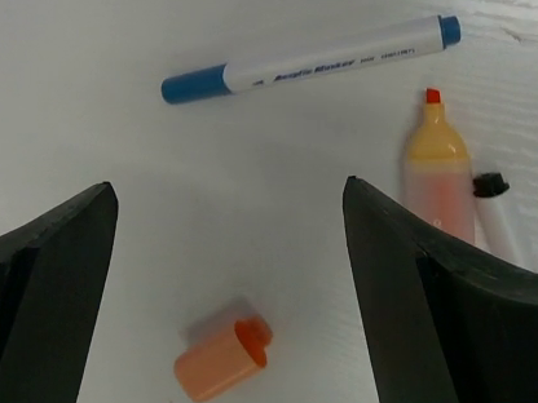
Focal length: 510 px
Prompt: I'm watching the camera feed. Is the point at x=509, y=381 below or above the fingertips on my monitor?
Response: The point at x=509, y=381 appears below the fingertips in the picture.

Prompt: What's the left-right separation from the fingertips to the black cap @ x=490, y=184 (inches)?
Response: That's 3.7 inches right.

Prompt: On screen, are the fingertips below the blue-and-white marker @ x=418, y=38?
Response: Yes.

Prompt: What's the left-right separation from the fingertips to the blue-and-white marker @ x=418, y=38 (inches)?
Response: That's 2.8 inches right.

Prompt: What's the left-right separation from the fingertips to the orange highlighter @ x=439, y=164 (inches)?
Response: That's 3.0 inches right.

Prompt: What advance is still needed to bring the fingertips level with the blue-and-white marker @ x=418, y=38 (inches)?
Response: About 2.8 inches along the axis.

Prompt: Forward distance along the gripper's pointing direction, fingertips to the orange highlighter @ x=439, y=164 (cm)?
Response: The orange highlighter @ x=439, y=164 is 2.9 centimetres ahead.

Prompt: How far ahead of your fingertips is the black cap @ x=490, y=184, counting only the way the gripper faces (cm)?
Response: Roughly 2.2 centimetres ahead of the tips.

